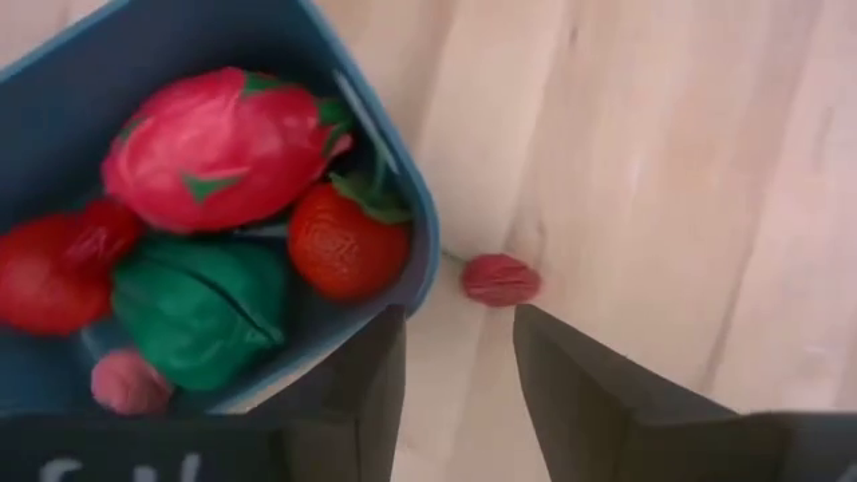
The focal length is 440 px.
Do you know how far the fingertips are from the red strawberry toy at [347, 241]?
A: 48 mm
B: 100 mm
C: 207 mm
A: 48 mm
Please find the distance between the small red toy at [500, 280] and the gripper's fingertips.
A: 28 mm
B: 54 mm
B: 54 mm
What's the horizontal offset of the green toy at [201, 308] from the tool tip in this view?
A: right: 81 mm
B: left: 81 mm
B: left: 81 mm
How far must the jaws travel forward to reach the level of the large pink dragon-fruit-like toy at [220, 134]?
A: 61 mm
B: 30 mm
B: 30 mm
Determine whether the gripper is lined up with the large pink dragon-fruit-like toy at [220, 134] to a tolerance of 45 mm.
A: No
B: Yes
A: No
Distance of the green toy at [201, 308] from the lens?
A: 136 mm
B: 210 mm
A: 136 mm
